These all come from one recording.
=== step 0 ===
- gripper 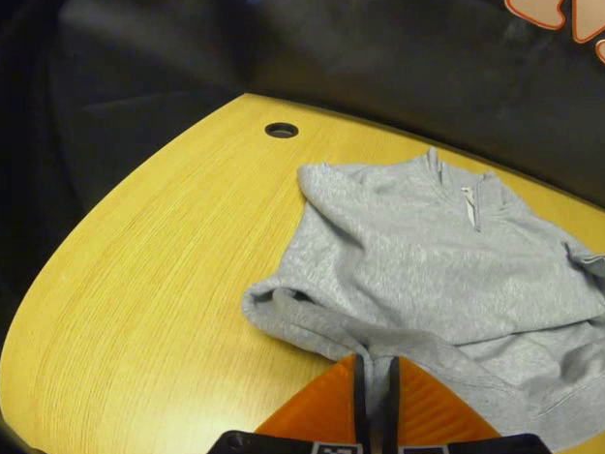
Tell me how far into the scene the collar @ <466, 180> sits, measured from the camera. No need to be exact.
~416 mm.
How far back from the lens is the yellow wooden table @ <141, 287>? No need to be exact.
~256 mm.
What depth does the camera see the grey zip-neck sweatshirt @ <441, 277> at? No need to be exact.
~240 mm.
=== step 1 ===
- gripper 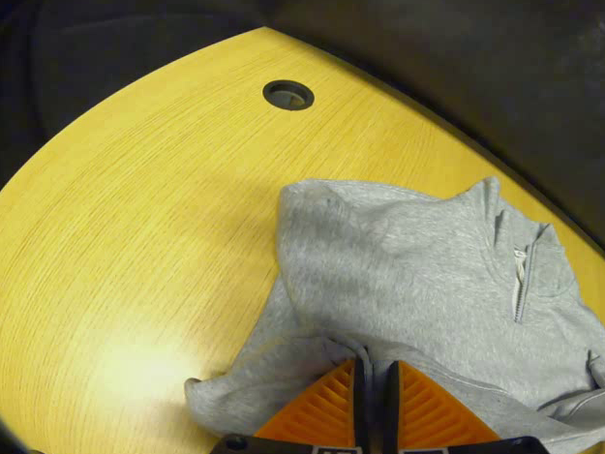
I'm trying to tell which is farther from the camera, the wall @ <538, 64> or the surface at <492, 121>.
The surface at <492, 121>.
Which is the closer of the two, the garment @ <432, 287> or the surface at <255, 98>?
The garment @ <432, 287>.
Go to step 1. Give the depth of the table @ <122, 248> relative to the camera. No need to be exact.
~185 mm.
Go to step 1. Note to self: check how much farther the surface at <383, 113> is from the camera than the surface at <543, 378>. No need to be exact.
~134 mm.
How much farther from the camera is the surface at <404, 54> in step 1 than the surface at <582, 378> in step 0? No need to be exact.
107 mm.
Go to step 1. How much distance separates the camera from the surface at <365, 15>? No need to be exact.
~238 mm.
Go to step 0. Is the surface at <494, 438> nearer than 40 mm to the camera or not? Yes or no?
No.
